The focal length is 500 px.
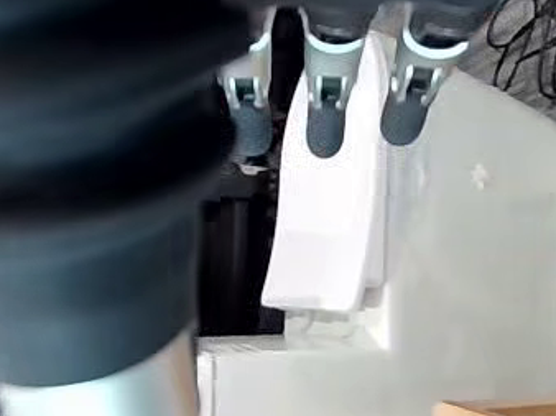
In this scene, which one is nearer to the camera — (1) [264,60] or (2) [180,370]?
(2) [180,370]

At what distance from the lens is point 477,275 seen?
64.8 cm

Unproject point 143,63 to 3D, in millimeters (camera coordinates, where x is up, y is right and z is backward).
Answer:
(14, -13, -49)

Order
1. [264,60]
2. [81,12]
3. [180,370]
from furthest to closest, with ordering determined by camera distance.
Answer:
1. [264,60]
2. [180,370]
3. [81,12]

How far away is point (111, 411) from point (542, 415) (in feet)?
1.50

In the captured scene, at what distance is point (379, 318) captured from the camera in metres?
0.59

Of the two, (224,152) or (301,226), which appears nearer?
(224,152)

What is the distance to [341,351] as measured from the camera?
573 mm

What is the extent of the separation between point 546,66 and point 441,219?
383mm

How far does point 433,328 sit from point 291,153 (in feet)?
1.25

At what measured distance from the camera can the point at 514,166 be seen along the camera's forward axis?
702 mm

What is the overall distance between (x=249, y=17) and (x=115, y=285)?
0.04 m

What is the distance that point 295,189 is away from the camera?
0.80 meters

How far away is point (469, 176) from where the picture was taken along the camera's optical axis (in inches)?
26.20

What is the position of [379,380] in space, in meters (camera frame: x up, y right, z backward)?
(-0.204, 0.120, -0.576)

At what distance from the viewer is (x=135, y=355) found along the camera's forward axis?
65 millimetres

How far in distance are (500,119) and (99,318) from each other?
0.76 meters

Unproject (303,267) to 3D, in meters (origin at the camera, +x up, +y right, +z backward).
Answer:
(-0.086, 0.037, -0.712)

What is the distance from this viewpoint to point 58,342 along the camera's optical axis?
0.200 ft

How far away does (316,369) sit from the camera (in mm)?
554

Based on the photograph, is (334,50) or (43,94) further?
(334,50)

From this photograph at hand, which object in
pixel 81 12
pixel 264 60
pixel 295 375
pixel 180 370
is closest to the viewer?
pixel 81 12
